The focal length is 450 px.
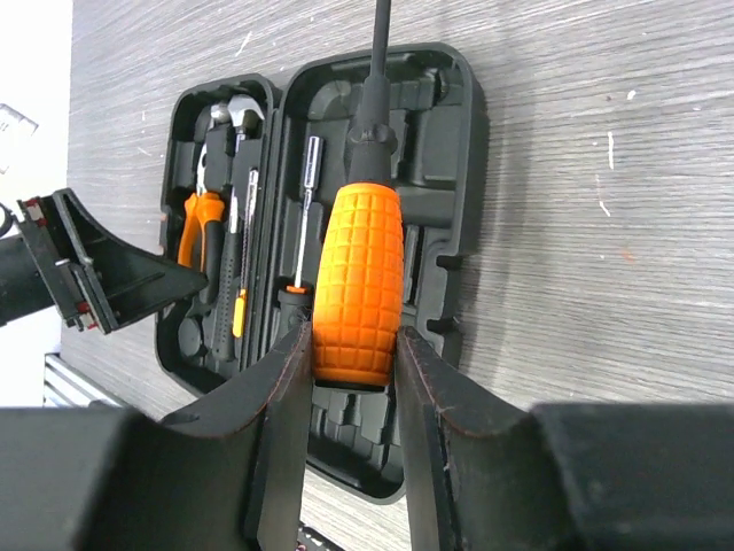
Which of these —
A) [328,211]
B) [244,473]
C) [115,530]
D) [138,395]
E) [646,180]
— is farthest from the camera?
[138,395]

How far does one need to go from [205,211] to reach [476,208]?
0.237m

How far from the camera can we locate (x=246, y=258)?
33.6 cm

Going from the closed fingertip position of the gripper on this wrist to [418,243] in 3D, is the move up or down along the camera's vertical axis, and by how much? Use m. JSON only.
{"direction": "up", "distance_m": 0.038}

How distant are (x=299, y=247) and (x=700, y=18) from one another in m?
0.231

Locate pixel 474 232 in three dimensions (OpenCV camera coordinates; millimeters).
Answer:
(57, -24, 228)

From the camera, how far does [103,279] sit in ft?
1.028

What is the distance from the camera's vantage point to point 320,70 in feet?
0.934

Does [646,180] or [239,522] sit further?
[646,180]

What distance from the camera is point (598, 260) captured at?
209 mm

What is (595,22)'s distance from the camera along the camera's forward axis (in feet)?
0.684

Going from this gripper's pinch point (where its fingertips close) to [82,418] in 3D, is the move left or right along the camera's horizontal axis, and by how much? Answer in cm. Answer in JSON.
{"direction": "left", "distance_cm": 1.9}

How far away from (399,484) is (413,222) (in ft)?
0.491

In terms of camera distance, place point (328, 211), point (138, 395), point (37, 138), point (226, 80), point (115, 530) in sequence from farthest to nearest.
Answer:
1. point (37, 138)
2. point (138, 395)
3. point (226, 80)
4. point (328, 211)
5. point (115, 530)

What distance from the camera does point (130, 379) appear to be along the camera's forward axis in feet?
1.727

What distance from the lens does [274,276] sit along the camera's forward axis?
31.3 centimetres

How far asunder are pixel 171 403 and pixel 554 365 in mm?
389

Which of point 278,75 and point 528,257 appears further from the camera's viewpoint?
point 278,75

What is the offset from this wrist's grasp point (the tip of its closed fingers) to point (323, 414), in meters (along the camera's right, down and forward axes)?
(-0.023, 0.072, 0.153)

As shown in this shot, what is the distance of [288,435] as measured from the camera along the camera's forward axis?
0.092 metres

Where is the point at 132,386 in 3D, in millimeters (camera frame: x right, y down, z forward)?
(-266, 123, 522)

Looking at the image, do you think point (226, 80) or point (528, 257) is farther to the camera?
point (226, 80)

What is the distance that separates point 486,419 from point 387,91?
0.406 feet

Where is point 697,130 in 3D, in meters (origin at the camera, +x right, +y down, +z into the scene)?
(0.139, -0.062, 0.184)

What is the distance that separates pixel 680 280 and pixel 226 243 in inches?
11.67

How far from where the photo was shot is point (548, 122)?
0.222 m

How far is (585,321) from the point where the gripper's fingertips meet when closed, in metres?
0.126
